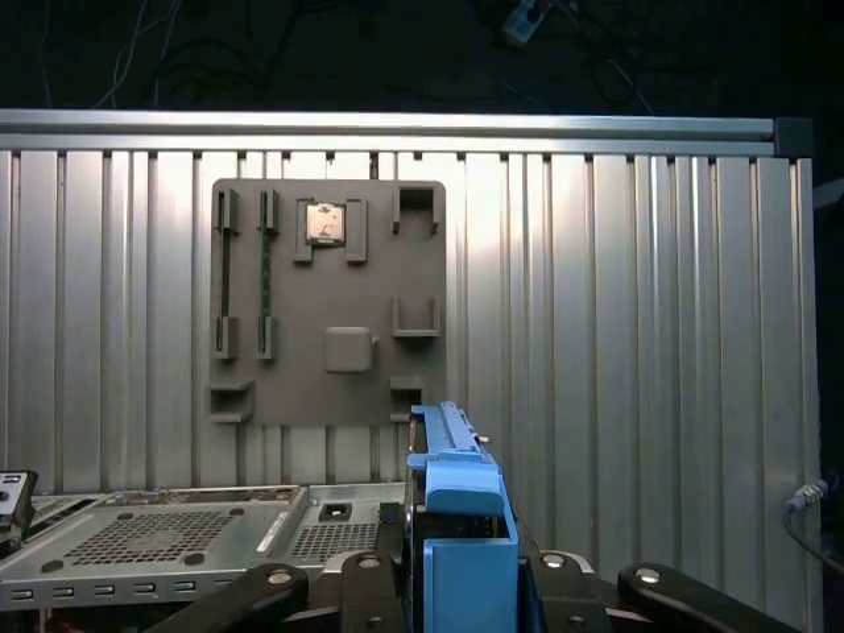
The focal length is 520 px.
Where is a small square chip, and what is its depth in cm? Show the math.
Location: (326, 222)
Edge pixels: (325, 203), (325, 244)
Size in the image = 244 - 203 = 41 px
True size ≈ 3.6 cm
Depth = focal length · true size / size in the image = 520 · 3.6 / 41 = 45.7 cm
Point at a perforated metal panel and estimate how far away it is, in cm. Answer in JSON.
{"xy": [160, 534], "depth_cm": 34.4}
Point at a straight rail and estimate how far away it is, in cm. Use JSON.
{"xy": [397, 128], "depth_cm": 48.0}
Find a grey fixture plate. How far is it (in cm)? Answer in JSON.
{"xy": [331, 303], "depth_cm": 46.1}
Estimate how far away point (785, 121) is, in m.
0.49
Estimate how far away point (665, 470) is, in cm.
47.9
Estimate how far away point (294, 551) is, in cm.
33.8
